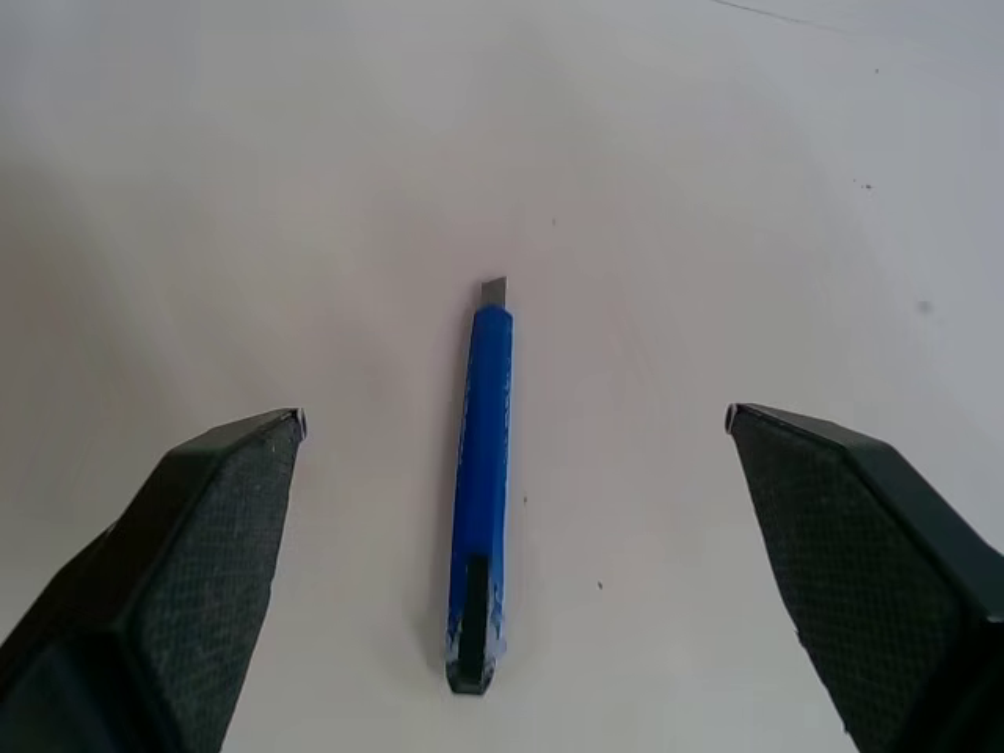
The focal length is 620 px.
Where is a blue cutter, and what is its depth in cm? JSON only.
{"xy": [479, 488], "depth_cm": 18.1}
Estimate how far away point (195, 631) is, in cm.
6.5
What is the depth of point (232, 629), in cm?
7.4
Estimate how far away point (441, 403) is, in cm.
19.8
